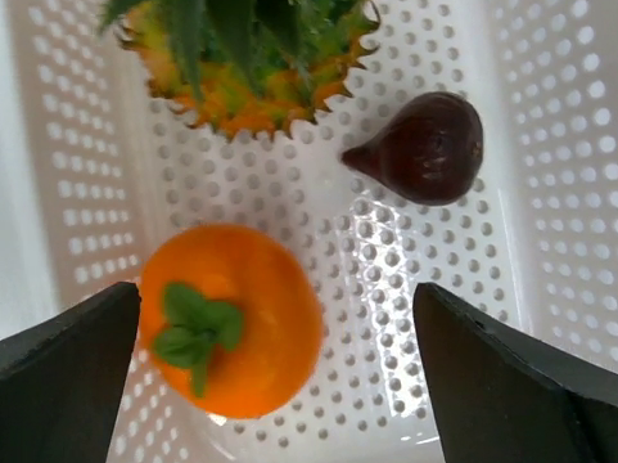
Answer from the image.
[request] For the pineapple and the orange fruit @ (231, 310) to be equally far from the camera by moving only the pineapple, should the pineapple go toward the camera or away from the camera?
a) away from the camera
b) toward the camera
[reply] a)
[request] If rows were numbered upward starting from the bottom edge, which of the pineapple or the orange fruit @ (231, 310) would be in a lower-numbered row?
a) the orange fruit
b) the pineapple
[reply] a)
